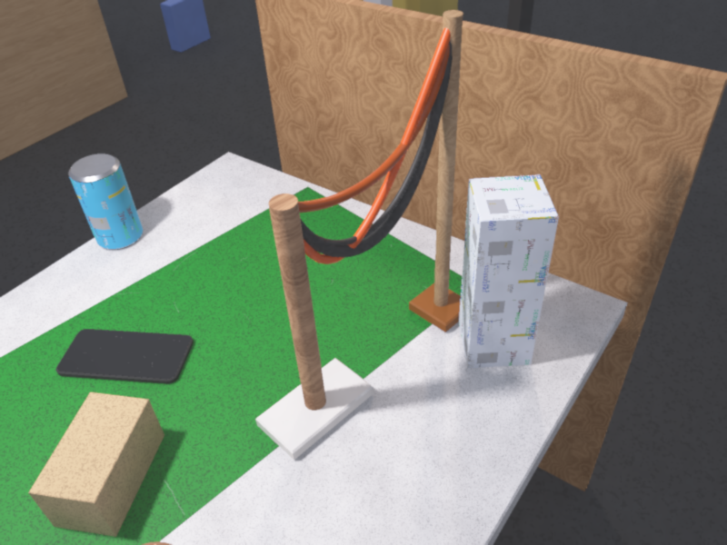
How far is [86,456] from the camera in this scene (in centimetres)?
58.7

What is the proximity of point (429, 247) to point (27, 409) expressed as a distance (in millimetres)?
527

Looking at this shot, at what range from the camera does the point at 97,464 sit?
22.83 inches

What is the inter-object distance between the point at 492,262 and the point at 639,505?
88.1 cm

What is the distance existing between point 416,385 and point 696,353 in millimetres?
1094

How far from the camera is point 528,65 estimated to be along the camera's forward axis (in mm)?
829

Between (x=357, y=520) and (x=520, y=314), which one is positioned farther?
(x=520, y=314)

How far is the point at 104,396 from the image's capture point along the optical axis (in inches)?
25.12

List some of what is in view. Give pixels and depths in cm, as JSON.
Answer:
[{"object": "box", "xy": [504, 268], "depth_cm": 62.3}, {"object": "phone", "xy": [125, 356], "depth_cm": 74.9}]

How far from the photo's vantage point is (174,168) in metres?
2.259

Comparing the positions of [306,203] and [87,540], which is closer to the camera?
[306,203]

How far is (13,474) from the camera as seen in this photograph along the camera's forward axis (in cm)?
64.8

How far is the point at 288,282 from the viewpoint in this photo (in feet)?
1.807

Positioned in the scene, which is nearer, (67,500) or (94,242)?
(67,500)

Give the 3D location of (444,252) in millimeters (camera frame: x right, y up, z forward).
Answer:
(91, 23, 718)

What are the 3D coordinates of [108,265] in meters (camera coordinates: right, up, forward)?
(-0.353, 0.009, 0.889)

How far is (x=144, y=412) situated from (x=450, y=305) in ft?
1.195

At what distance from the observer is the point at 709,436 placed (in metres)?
1.352
